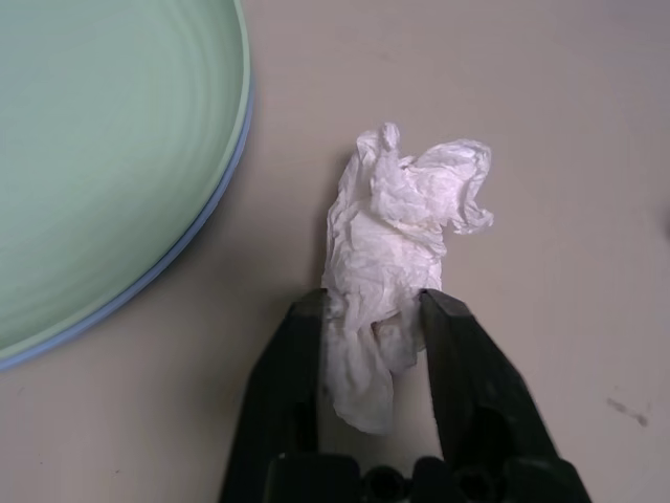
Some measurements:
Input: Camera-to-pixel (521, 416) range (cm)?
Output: 6.9
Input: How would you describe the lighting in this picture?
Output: The lighting is soft and somewhat dim, with only faint shadows on the surface.
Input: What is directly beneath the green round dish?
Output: A blue rim, like another dish
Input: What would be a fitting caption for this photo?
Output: A black gripper closes around a crumpled white tissue on a pale tabletop.
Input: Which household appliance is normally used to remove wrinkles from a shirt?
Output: A clothes iron
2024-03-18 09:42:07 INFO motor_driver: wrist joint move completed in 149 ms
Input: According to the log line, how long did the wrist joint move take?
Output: The wrist joint move took 149 ms.
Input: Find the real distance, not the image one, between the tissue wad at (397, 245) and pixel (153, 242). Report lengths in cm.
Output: 7.5
